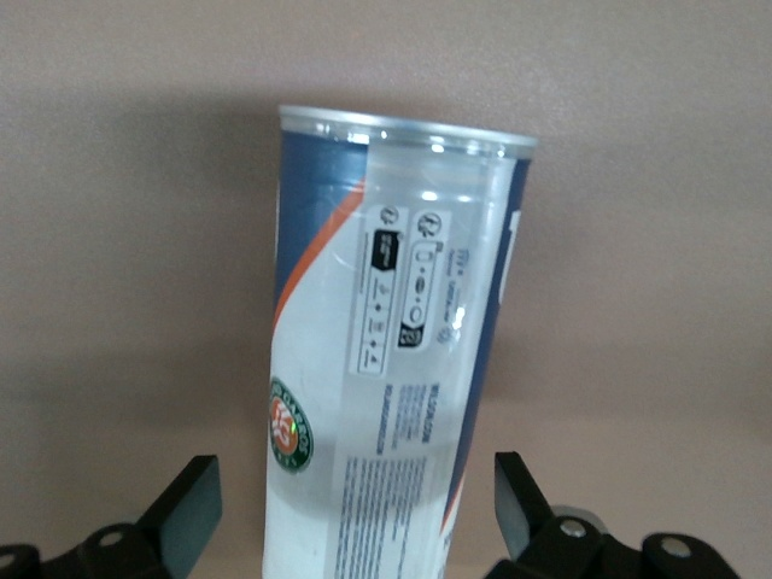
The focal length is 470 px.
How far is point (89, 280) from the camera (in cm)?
19.3
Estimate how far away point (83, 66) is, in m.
0.166
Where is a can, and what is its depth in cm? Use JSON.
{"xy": [401, 208], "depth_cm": 11.2}
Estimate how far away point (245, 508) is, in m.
0.235
